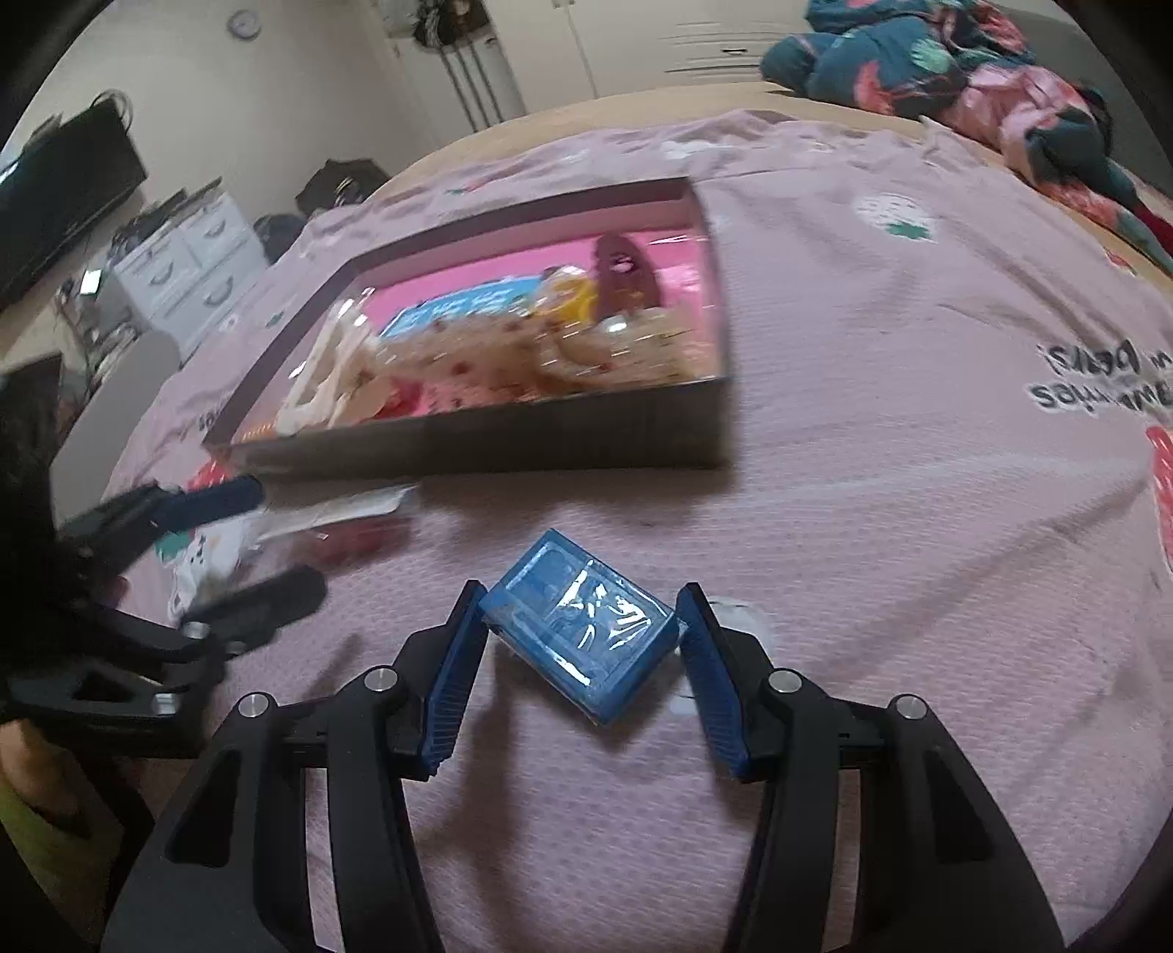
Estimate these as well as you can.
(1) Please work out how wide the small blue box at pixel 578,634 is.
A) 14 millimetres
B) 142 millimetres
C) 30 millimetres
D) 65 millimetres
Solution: C)
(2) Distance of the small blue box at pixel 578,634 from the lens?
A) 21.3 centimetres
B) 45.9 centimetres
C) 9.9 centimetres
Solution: C)
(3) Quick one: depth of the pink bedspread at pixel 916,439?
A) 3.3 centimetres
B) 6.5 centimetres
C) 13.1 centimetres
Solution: C)
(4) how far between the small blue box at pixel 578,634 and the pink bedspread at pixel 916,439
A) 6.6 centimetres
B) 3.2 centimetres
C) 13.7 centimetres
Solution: C)
